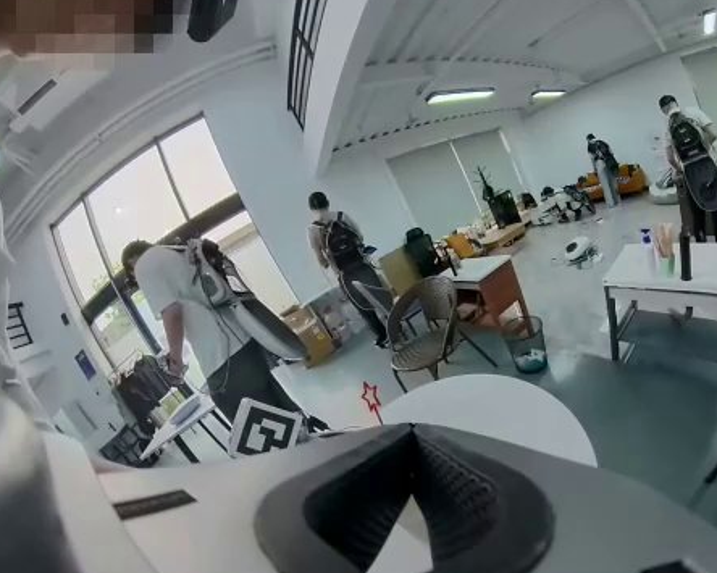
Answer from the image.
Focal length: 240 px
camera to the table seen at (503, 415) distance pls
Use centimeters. 36.6 cm
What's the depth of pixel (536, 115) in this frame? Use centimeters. 423.1 cm
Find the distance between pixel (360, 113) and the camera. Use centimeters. 302.5 cm
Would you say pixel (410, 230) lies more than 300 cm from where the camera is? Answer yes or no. yes
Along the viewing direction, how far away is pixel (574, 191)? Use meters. 3.455 m
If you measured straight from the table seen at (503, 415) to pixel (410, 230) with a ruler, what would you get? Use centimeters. 411.2 cm
